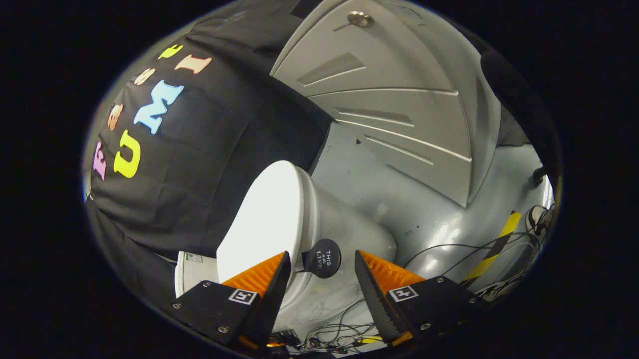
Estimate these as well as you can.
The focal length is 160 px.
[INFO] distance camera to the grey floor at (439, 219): 376 millimetres.
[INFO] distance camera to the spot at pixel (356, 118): 304 millimetres.
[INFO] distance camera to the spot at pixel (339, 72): 157 millimetres.
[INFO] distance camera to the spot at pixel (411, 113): 157 millimetres.
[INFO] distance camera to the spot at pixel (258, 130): 843 millimetres.
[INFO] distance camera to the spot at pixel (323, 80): 203 millimetres.
